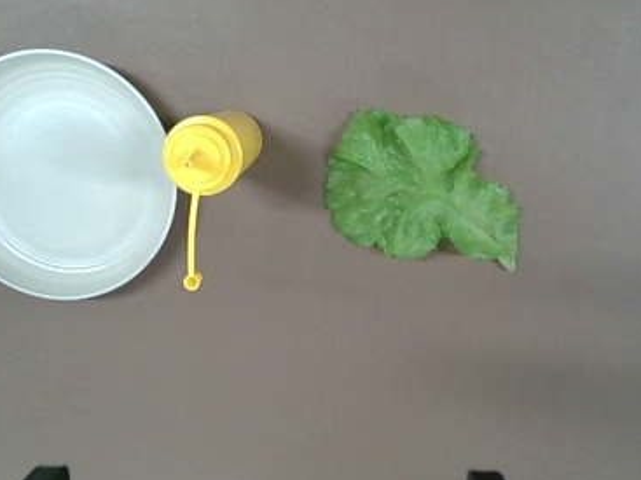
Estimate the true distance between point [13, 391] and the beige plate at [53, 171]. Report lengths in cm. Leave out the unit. 20.6
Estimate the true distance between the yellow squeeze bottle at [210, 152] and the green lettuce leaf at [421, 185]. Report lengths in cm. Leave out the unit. 19.7
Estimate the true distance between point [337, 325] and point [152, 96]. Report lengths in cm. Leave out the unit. 23.8
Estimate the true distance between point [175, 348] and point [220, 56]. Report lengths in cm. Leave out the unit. 24.6
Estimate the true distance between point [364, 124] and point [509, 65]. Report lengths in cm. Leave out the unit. 11.8
